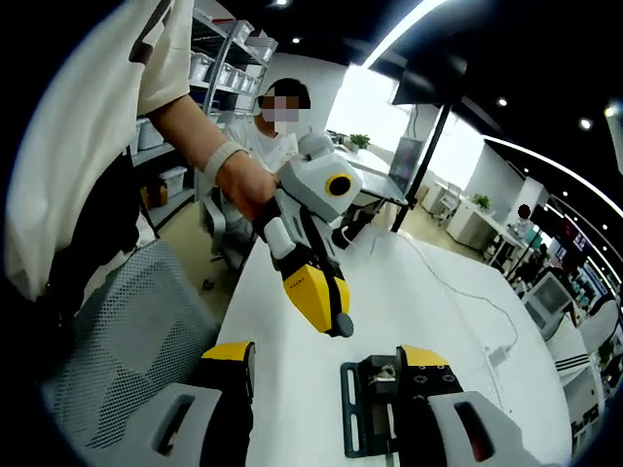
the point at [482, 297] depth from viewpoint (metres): 0.55
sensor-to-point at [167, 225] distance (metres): 1.40
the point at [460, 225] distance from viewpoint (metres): 3.33
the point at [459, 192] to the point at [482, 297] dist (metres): 4.11
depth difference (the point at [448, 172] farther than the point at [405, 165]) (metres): 3.39
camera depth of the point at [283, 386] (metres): 0.22
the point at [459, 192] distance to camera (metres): 3.59
